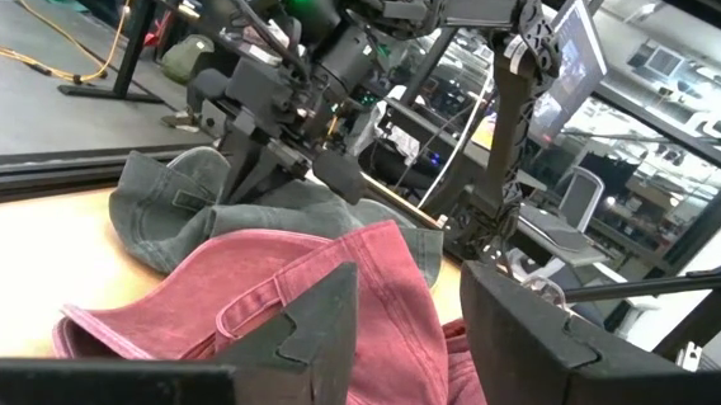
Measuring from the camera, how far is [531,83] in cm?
54.3

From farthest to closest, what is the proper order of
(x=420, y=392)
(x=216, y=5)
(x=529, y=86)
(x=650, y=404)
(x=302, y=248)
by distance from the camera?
(x=216, y=5)
(x=529, y=86)
(x=302, y=248)
(x=420, y=392)
(x=650, y=404)

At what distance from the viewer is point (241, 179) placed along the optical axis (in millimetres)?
377

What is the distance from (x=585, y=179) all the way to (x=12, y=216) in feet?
7.321

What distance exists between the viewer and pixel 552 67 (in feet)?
1.756

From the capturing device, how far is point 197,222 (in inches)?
14.18

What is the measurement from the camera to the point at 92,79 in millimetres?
2623

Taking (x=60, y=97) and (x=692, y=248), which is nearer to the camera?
(x=60, y=97)

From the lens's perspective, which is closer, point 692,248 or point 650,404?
point 650,404

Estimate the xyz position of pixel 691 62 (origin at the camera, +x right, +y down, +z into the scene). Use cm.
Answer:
(266.0, -112.3, 326.9)

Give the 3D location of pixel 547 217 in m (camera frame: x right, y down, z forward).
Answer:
(0.597, 0.049, 1.303)

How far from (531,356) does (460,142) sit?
1200mm

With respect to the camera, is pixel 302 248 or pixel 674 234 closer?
pixel 302 248

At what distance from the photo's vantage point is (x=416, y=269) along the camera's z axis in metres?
0.259

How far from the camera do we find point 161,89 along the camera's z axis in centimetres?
314.3

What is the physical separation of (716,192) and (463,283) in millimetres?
4229

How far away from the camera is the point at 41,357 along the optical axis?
0.756ft

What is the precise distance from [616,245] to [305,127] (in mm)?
3920

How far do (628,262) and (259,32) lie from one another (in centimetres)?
403.5

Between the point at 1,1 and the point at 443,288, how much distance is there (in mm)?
3788

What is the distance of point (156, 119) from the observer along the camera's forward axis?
2.684m

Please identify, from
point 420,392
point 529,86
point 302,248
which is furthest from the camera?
point 529,86

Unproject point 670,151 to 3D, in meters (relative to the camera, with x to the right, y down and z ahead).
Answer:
(2.549, -0.417, 3.335)
